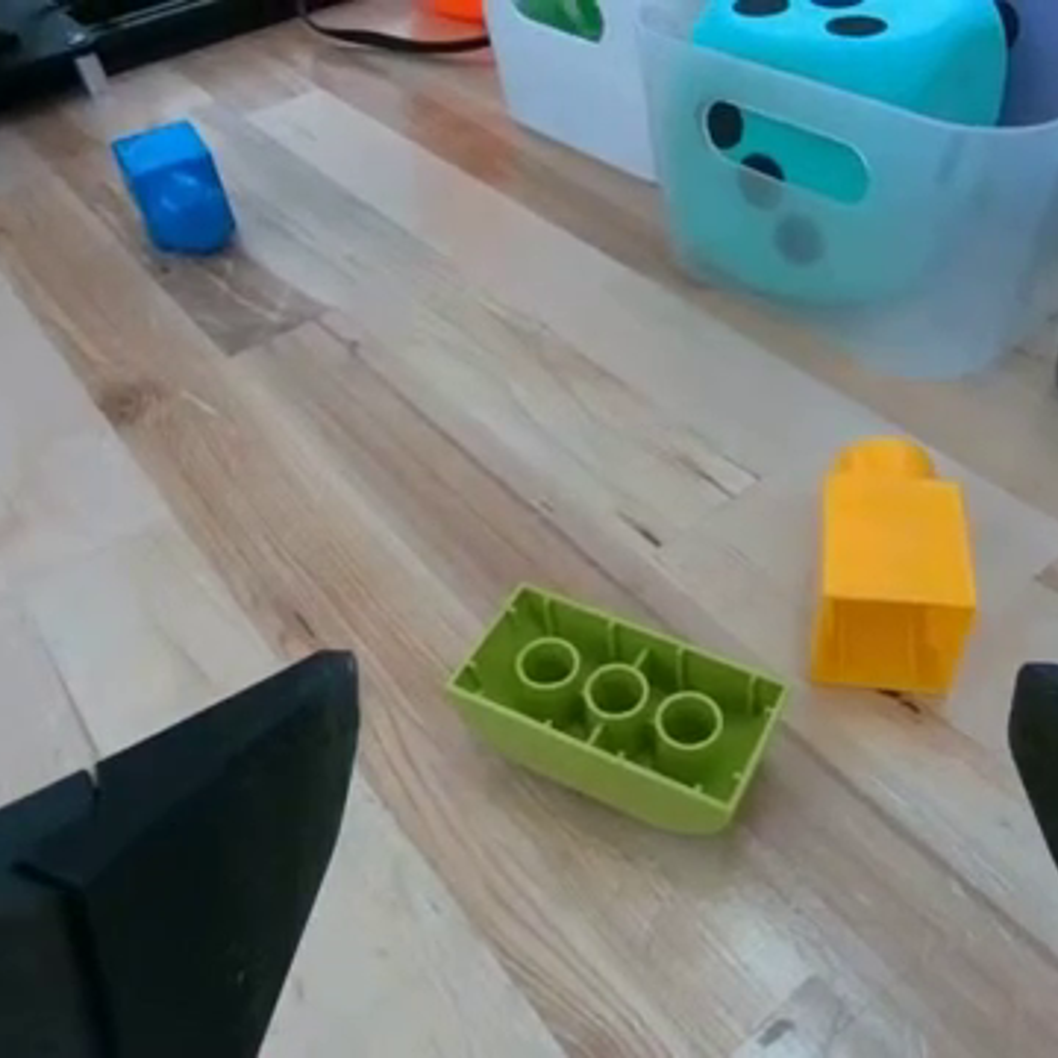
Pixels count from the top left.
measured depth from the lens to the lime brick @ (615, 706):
20.1 cm
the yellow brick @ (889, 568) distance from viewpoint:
20.2 cm
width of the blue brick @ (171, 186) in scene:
3.3 cm
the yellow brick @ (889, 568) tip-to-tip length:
6.2 cm
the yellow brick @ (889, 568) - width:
3.1 cm
